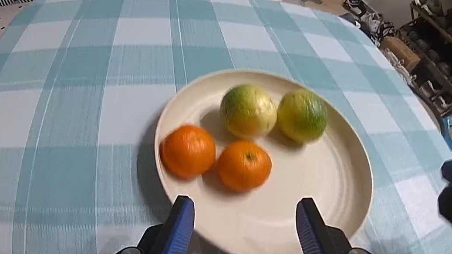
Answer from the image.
Relative to the plate at pixel (253, 225), the yellow-green fruit at pixel (248, 111) is, in the camera's directions, 0.4 cm left, 8.9 cm up and 1.6 cm forward.
The vertical direction in the picture that takes the small orange fruit at pixel (187, 150) to the yellow-green fruit at pixel (248, 111) is up.
